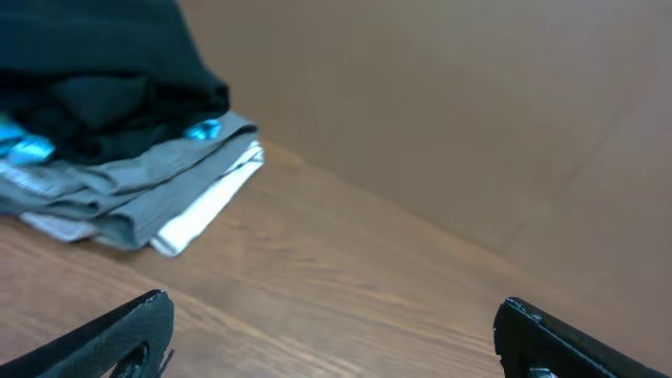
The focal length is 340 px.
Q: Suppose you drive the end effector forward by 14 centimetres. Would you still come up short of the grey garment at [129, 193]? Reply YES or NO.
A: YES
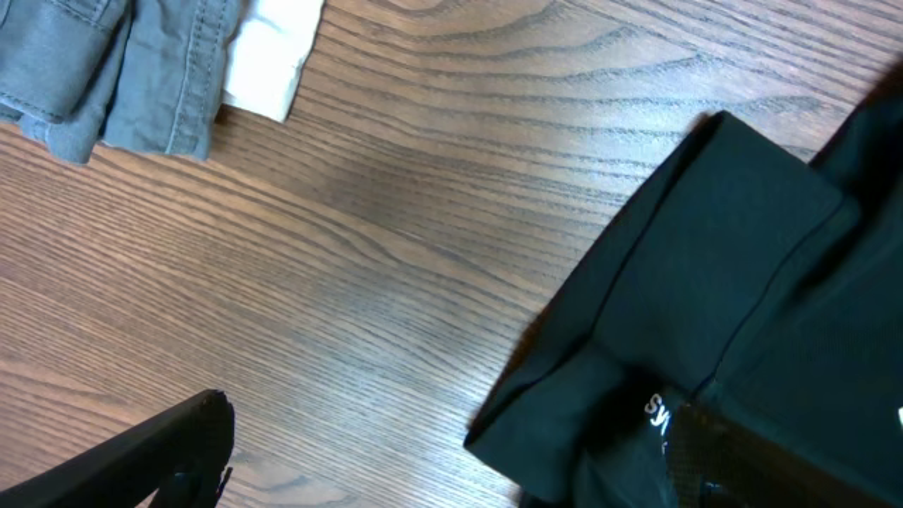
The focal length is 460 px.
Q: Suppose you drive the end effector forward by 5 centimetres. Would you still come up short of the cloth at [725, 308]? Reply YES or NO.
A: YES
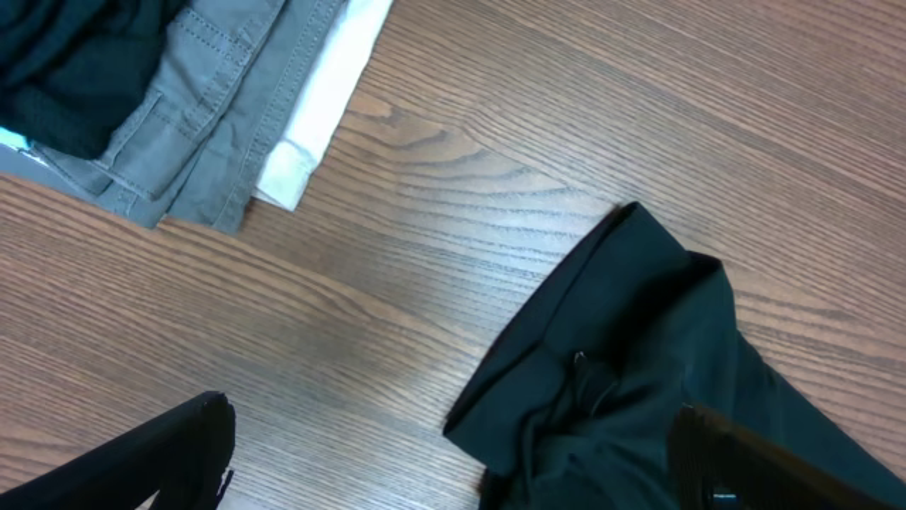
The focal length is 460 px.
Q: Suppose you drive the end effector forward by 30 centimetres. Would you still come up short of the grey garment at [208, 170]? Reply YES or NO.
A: NO
